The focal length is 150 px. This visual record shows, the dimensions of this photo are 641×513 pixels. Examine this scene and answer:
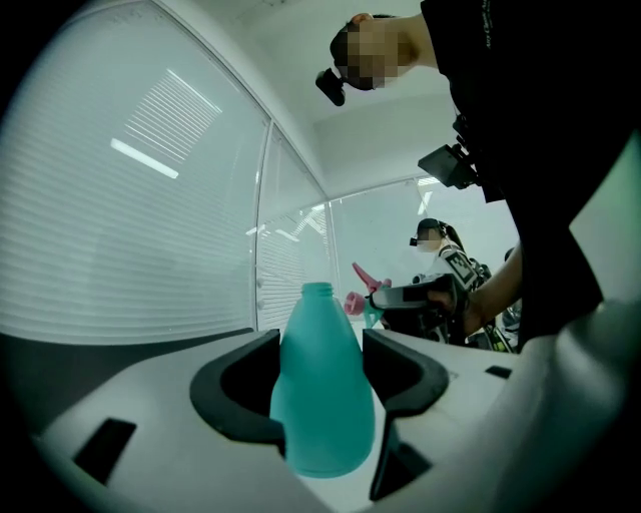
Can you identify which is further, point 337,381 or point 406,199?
point 406,199

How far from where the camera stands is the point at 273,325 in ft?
2.128

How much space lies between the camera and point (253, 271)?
2.058ft

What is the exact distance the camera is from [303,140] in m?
1.321

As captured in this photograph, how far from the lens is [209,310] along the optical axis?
1.352 ft

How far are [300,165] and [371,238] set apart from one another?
1.047 meters

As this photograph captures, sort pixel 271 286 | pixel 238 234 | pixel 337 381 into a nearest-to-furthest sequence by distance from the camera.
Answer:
pixel 337 381, pixel 238 234, pixel 271 286

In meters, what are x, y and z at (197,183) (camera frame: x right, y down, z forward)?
(-0.432, -0.256, 0.415)

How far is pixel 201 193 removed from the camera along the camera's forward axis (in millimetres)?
431

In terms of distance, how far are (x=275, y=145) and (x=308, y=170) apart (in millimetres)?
556

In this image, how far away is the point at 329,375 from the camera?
0.090m

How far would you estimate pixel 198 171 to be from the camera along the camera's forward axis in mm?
416

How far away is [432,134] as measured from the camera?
119.5cm

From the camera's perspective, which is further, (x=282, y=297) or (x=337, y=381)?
(x=282, y=297)

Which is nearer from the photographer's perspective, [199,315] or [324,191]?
[199,315]

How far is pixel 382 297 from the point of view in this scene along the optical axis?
17.8 centimetres

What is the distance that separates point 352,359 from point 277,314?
0.671 m

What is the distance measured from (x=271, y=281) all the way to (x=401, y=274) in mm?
1256

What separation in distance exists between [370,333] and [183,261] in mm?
517

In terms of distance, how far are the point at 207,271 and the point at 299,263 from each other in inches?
24.11

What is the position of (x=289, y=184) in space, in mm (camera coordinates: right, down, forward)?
(-229, -533, 1050)

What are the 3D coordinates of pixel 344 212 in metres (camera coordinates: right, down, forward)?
(0.286, -0.536, 1.805)

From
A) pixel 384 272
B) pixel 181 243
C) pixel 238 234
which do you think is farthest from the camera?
pixel 384 272
